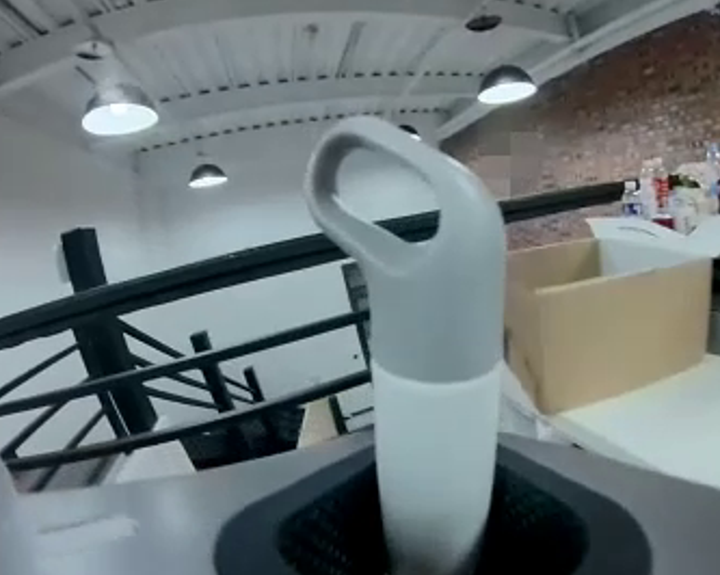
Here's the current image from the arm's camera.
1. From the camera, how far is the point at x=295, y=87? Use m. Just the number.
4.18
2. The point at x=478, y=20 is how far from the camera? Use m. Just the number.
2.12
3. Need to know if the point at x=202, y=72 is further from the camera than the point at x=504, y=122. Return a boolean.
False
4. Identify whichever of the point at x=282, y=282 and the point at x=440, y=24 lies farther from the camera.
point at x=282, y=282
